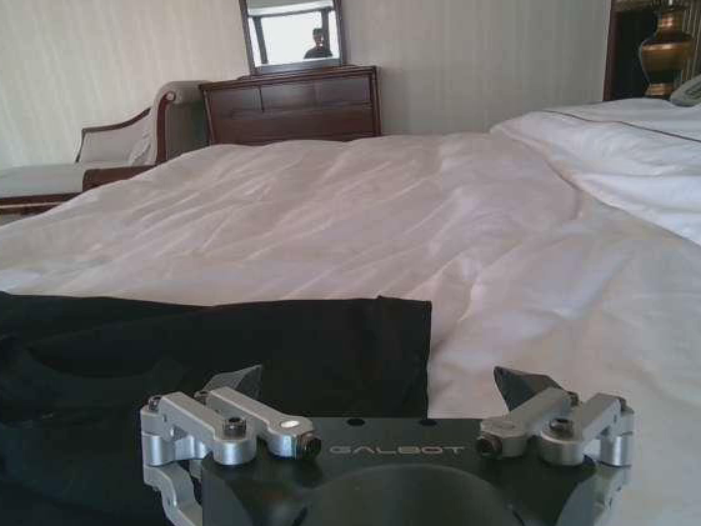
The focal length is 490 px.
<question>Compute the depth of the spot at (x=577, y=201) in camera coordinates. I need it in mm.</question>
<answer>Around 796 millimeters.</answer>
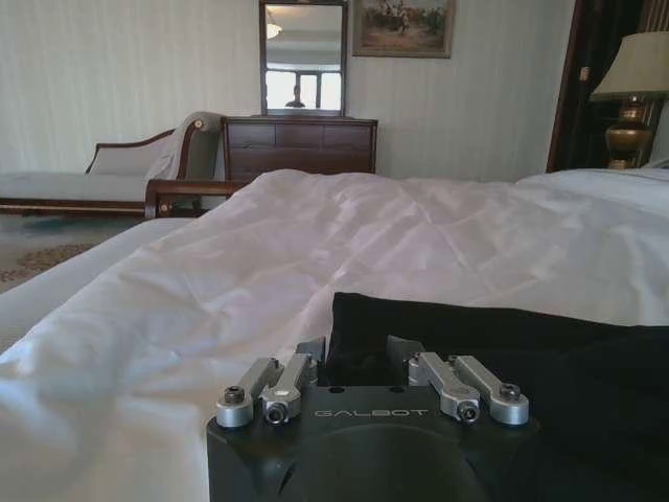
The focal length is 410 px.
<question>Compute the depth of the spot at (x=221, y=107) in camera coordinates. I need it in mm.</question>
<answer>Around 3473 millimeters.</answer>
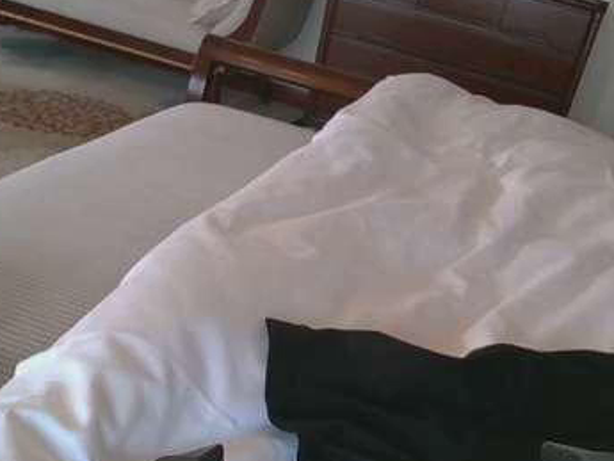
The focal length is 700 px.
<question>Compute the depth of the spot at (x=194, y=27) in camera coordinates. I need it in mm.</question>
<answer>Around 3168 millimeters.</answer>
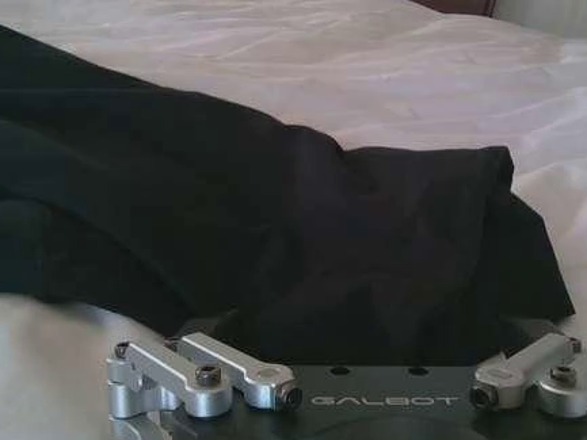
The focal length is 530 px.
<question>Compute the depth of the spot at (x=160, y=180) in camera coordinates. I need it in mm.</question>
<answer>Around 278 millimeters.</answer>
